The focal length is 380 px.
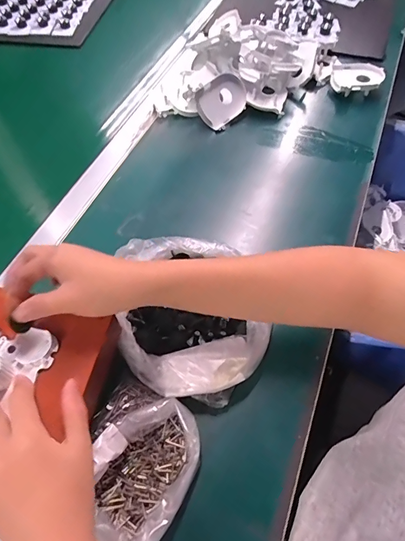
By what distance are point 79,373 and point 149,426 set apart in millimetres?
84

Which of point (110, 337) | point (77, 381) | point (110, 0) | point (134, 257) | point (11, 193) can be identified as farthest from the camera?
point (11, 193)

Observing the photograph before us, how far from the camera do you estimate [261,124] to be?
61.3cm

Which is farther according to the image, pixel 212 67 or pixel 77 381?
pixel 212 67

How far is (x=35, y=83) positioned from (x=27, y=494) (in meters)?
0.82

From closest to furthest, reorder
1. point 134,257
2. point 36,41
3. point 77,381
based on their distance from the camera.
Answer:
1. point 77,381
2. point 134,257
3. point 36,41

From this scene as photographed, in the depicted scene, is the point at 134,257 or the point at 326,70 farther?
the point at 326,70

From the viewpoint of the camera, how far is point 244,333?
0.38 m

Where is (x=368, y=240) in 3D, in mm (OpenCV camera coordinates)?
(313, -56, 718)

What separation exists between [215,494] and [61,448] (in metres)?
0.14

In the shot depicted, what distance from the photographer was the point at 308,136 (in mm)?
588

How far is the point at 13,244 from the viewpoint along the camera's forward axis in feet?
3.63

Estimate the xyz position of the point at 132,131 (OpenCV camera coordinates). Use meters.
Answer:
(-0.112, -0.222, 0.613)

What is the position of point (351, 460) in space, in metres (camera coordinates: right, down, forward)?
(0.123, 0.157, 0.316)

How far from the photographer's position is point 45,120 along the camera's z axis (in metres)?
0.88

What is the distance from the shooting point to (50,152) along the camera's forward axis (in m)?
0.94

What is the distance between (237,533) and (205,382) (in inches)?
4.83

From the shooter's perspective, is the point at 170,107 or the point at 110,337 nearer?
the point at 110,337

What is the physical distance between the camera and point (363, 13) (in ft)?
2.77

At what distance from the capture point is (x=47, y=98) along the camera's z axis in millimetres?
842

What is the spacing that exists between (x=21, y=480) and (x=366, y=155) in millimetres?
570

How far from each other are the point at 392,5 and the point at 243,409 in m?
0.93

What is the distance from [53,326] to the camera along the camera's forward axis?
33.7cm
